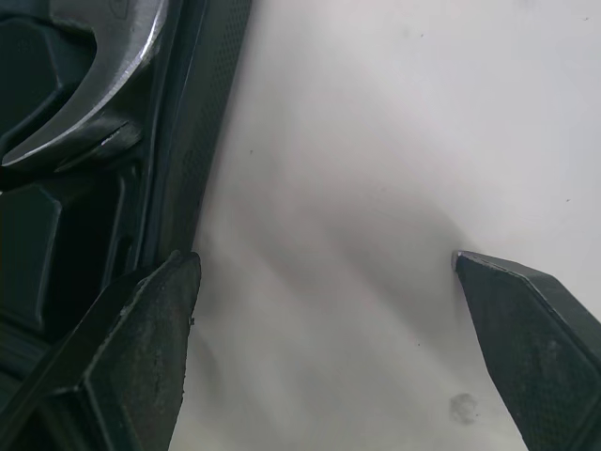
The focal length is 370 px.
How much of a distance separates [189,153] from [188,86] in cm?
1.6

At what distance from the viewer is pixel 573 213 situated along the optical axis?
0.304ft

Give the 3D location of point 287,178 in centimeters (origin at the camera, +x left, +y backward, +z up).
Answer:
(0.4, -10.8, 1.4)

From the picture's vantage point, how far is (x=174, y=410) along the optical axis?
74 mm

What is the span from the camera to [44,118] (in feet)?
0.278

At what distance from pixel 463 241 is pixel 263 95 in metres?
0.070

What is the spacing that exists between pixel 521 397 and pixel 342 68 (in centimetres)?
8.9

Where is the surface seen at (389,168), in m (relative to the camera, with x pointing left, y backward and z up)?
(-0.025, -0.102, 0.016)

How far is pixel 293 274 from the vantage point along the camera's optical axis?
0.363 ft

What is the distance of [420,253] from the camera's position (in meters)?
0.102

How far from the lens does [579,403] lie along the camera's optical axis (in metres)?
0.057

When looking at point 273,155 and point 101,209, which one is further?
point 273,155

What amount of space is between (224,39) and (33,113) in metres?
0.048

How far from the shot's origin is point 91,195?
84 mm

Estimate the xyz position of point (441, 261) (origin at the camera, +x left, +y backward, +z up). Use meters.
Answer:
(-0.039, -0.101, -0.010)

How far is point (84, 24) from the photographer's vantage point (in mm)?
84

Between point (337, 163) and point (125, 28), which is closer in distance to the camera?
point (125, 28)

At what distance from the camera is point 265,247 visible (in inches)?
4.40

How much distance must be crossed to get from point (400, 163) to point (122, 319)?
77 mm

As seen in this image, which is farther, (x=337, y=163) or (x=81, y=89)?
(x=337, y=163)

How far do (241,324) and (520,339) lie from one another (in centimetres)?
7.7
